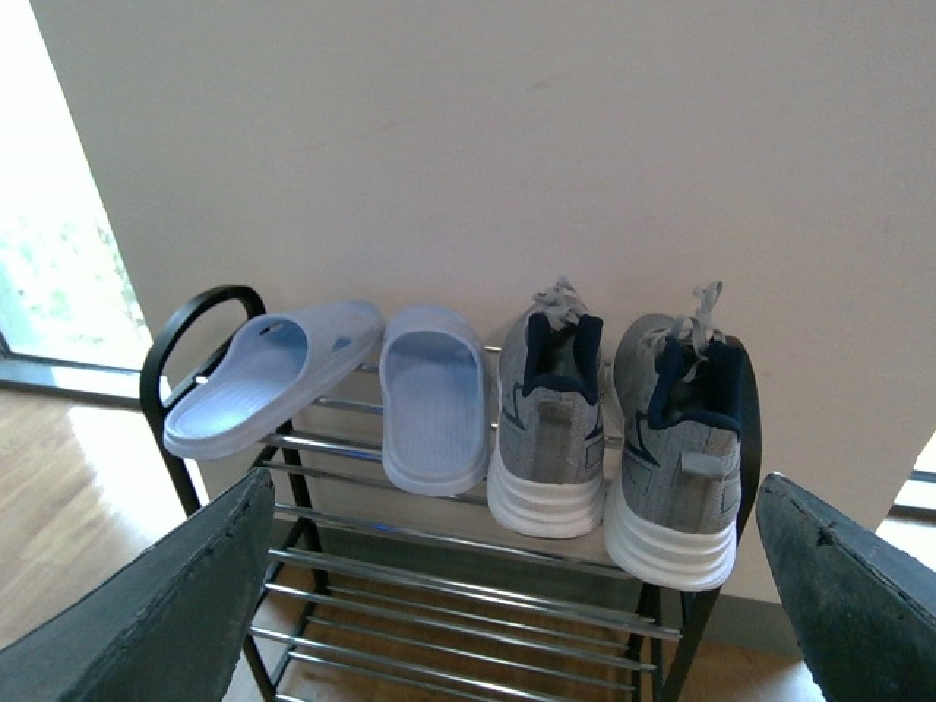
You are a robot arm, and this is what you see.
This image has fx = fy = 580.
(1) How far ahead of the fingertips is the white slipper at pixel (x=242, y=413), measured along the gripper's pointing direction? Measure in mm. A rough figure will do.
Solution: 287 millimeters.
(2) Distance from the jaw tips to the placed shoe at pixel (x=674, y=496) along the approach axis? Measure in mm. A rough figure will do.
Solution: 180 millimeters.
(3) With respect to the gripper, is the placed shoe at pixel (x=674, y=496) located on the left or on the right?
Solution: Right.
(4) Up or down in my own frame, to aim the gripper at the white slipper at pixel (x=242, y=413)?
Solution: Down.
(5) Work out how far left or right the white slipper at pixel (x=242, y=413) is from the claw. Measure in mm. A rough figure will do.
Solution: Left 182 millimeters.
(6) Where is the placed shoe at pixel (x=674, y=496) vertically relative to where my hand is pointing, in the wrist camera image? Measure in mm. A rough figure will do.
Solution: Down 172 millimeters.
